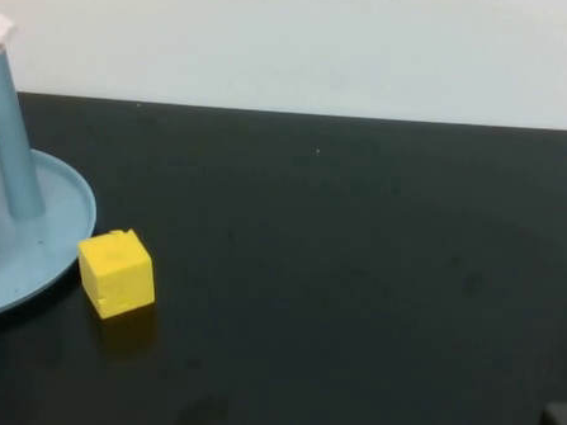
The vector from the stand @ <12, 277> to the spot at <61, 292> has a length of 30 millimeters.
Depth-wise, of the spot at <383, 189> and the stand @ <12, 277>, the nearer is the stand @ <12, 277>.
Of the spot at <228, 231> and the spot at <245, 336>, the camera is closer to the spot at <245, 336>.
The spot at <383, 189> and the spot at <93, 338> sit about 240 millimeters from each other.
The camera is separated from the spot at <123, 339> by 432 millimeters.
Of the spot at <93, 338> and the spot at <185, 248>, the lower depth value goes to the spot at <93, 338>.
Along the camera's viewing axis, the spot at <61, 292> is 456 millimeters out.
